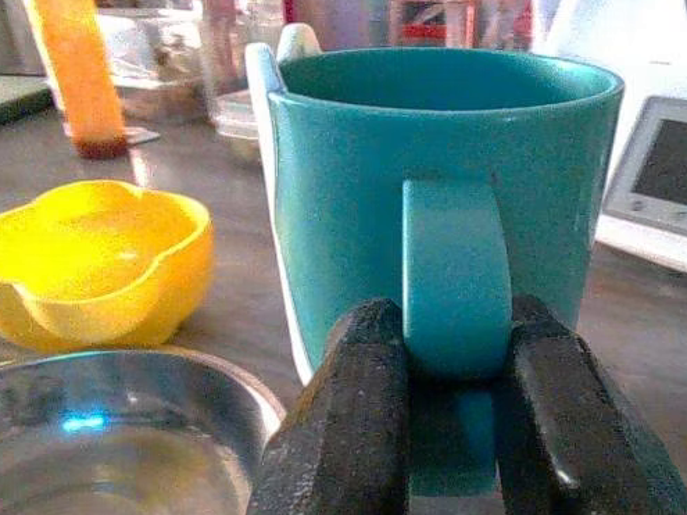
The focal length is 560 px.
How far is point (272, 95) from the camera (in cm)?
11.1
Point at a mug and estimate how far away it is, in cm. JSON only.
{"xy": [435, 176], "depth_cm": 9.4}
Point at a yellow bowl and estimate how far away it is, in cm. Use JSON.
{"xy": [102, 263], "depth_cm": 30.5}
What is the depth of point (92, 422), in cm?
21.6
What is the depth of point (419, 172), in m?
0.10
